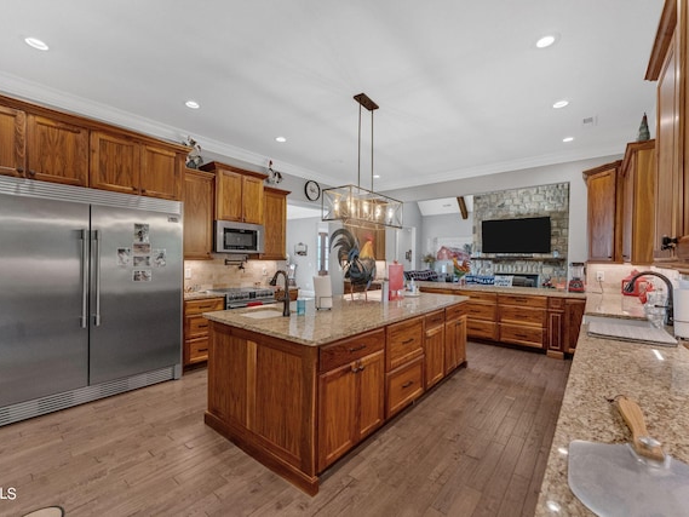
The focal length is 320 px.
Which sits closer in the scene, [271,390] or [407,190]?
[271,390]

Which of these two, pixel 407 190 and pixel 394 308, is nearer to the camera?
pixel 394 308

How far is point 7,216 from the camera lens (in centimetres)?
246

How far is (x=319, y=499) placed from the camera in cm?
178

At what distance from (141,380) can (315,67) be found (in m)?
3.37

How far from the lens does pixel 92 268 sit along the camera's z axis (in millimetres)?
2852

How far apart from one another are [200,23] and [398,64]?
1489 millimetres

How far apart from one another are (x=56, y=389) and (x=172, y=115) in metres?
2.89

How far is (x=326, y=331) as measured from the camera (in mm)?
1951

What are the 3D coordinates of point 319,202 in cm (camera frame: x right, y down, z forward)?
(-48, -104, 600)

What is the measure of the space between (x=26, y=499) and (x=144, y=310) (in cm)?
168

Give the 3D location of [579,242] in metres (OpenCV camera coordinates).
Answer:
(3.34, -0.22, 4.64)

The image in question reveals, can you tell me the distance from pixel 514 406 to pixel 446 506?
151cm

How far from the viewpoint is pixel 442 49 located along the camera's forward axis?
7.99ft

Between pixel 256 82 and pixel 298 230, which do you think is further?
pixel 298 230

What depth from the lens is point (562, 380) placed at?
3494 millimetres

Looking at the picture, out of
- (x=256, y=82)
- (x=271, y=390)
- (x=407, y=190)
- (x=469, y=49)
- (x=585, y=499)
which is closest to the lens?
(x=585, y=499)

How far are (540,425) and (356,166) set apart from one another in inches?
170

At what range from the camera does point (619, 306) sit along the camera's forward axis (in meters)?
2.96

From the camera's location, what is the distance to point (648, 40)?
2.31 metres

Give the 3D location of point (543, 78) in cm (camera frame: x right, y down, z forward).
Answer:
(171, -156, 281)

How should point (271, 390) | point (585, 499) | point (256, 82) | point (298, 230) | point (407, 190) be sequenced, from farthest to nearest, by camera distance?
point (298, 230) → point (407, 190) → point (256, 82) → point (271, 390) → point (585, 499)

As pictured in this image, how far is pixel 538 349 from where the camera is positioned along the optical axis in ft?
14.7
